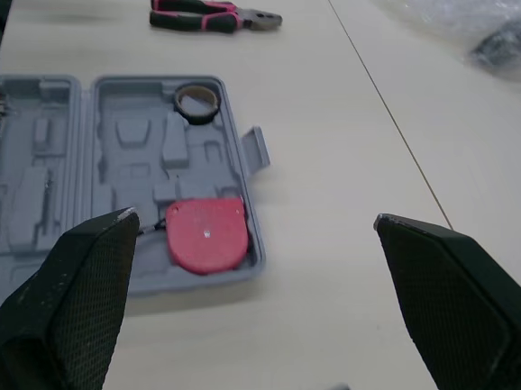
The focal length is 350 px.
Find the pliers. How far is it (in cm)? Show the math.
Location: (219, 16)
Edges: (152, 10), (280, 25)
Size in pixels = √((280 - 152)² + (25 - 10)²) = 129 px
True size ≈ 14.8 cm
Depth = focal length · true size / size in pixels = 350 · 14.8 / 129 = 40.2 cm
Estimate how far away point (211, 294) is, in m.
0.24
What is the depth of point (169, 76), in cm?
32.0
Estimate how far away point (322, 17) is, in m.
0.45
